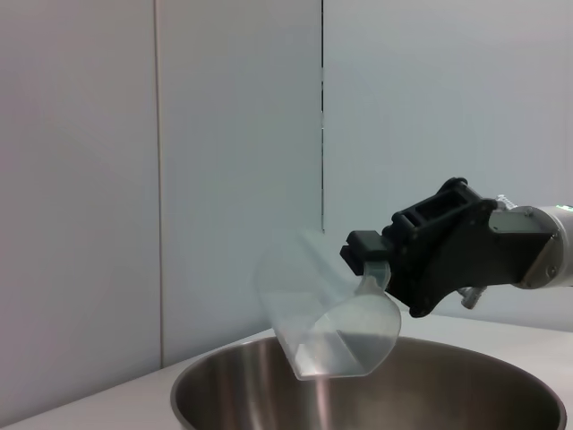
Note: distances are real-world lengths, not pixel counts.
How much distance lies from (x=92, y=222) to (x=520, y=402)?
1.360 feet

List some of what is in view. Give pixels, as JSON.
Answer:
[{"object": "tipped cup", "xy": [327, 317]}]

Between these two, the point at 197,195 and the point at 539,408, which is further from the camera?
the point at 197,195

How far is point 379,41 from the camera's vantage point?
0.884 m

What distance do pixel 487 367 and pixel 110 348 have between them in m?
0.381

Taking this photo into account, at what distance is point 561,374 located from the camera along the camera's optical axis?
58.6 centimetres

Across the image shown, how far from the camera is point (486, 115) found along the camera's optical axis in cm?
80.5

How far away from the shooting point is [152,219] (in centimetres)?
62.0

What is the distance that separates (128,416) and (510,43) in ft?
2.270

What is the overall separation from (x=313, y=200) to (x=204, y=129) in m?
0.293

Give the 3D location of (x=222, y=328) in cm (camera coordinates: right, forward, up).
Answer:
(-7.7, 72.7, -14.8)

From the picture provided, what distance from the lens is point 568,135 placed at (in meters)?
0.752

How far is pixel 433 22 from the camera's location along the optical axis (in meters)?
0.837

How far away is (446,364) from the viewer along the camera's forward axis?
0.389 m

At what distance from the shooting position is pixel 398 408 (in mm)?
393

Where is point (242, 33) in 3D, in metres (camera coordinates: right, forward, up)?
(-0.052, 0.747, 0.251)

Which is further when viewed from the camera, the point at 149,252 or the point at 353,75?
the point at 353,75

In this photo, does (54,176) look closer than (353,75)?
Yes
